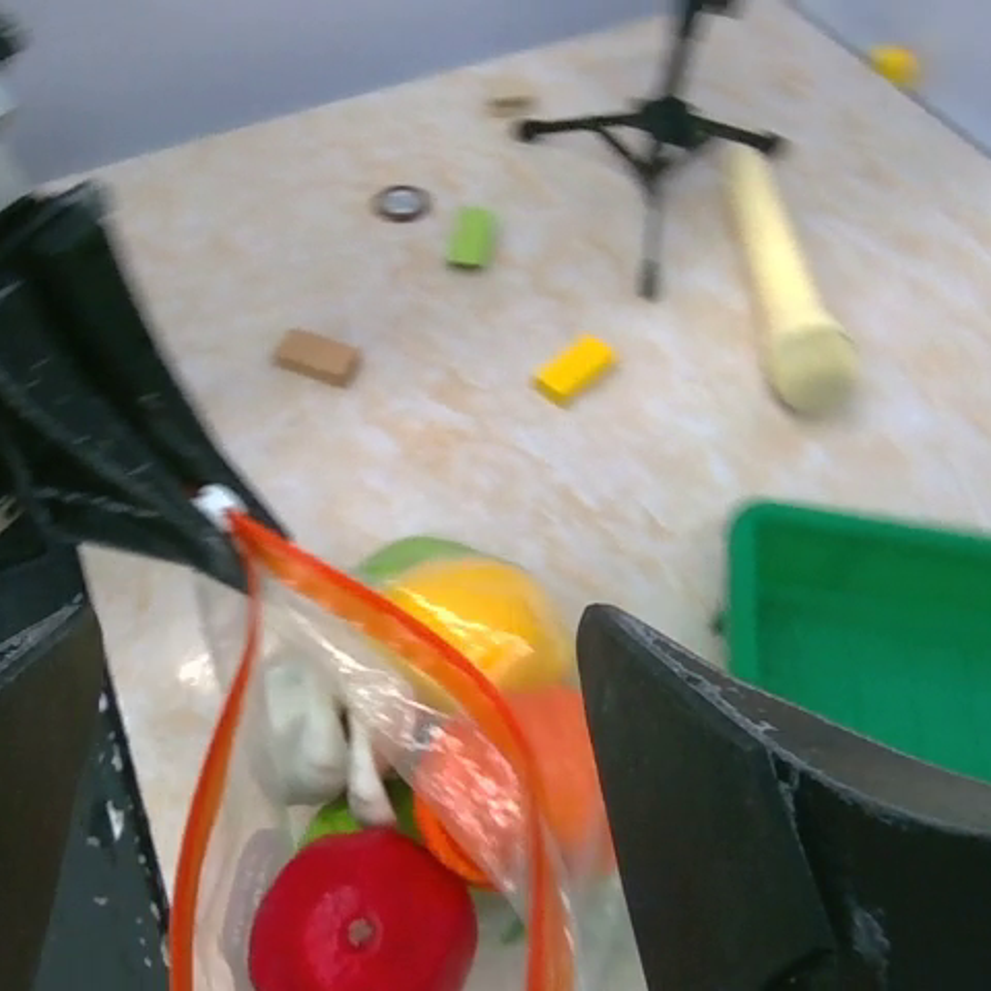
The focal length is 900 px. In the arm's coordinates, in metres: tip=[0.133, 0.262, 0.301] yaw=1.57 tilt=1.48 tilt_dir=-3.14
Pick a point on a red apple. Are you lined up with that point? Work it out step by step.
Red apple: pixel (366, 923)
Where the gripper would land, going straight down: (361, 860)
Error right in the picture ≈ 0.001 m
Error up in the picture ≈ -0.018 m
Picture right, in the arm's axes = (cos(yaw), sin(yaw)) = (cos(1.57), sin(1.57)) = (0.001, 1.000)
Picture up, in the arm's axes = (-sin(yaw), cos(yaw)) = (-1.000, 0.001)
Move = error right × picture right + error up × picture up = 0.001 × (0.001, 1.000) + (-0.018) × (-1.000, 0.001) = (0.018, 0.001) m
Goal = tip + move = (0.133, 0.262) + (0.018, 0.001) = (0.151, 0.263) m
Distance to move = √(0.018² + 0.001²) = 0.018 m
Lined up (within 0.02 m)? 0.018 < 0.02, so yes
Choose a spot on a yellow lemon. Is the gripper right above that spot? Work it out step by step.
Yellow lemon: pixel (469, 597)
Where the gripper would land, going straight down: (361, 860)
Error right in the picture ≈ 0.039 m
Error up in the picture ≈ 0.090 m
Picture right, in the arm's axes = (cos(yaw), sin(yaw)) = (cos(1.57), sin(1.57)) = (0.001, 1.000)
Picture up, in the arm's axes = (-sin(yaw), cos(yaw)) = (-1.000, 0.001)
Move = error right × picture right + error up × picture up = 0.039 × (0.001, 1.000) + 0.090 × (-1.000, 0.001) = (-0.090, 0.039) m
Goal = tip + move = (0.133, 0.262) + (-0.090, 0.039) = (0.043, 0.301) m
Distance to move = √((-0.090)² + 0.039²) = 0.098 m
Lined up (within 0.02 m)? 0.098 ≥ 0.02, so no
